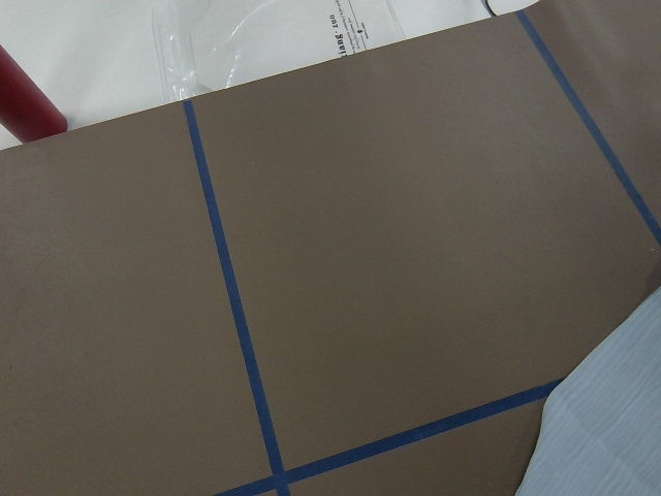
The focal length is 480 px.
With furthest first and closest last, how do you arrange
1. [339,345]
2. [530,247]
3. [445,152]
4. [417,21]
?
[417,21]
[445,152]
[530,247]
[339,345]

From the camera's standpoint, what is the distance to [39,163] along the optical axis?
50.3 centimetres

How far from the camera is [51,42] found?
58.1 cm

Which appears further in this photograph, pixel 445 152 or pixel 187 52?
pixel 187 52

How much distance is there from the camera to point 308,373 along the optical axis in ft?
1.370

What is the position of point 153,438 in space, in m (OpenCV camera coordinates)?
(-0.149, 0.158, 0.403)

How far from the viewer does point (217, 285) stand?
17.59 inches

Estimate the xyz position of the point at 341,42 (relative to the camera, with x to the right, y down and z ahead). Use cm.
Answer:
(1.2, -24.6, 56.8)

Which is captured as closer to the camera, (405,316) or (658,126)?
(405,316)

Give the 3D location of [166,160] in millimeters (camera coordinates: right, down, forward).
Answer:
(-170, -94, 499)

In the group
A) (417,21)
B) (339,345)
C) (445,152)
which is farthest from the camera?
(417,21)

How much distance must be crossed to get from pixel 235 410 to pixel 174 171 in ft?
0.813

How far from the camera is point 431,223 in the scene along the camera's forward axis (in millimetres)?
463

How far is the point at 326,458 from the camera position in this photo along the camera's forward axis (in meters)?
0.384

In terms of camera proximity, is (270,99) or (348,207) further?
(270,99)

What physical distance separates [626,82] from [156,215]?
511mm

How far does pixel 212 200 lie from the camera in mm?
478

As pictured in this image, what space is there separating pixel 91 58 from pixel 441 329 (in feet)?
1.666

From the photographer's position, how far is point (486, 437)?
1.282ft

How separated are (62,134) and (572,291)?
0.537 metres

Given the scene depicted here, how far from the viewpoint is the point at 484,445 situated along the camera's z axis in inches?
15.33

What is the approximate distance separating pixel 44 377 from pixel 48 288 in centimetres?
8.3

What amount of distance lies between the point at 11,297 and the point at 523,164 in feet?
1.677
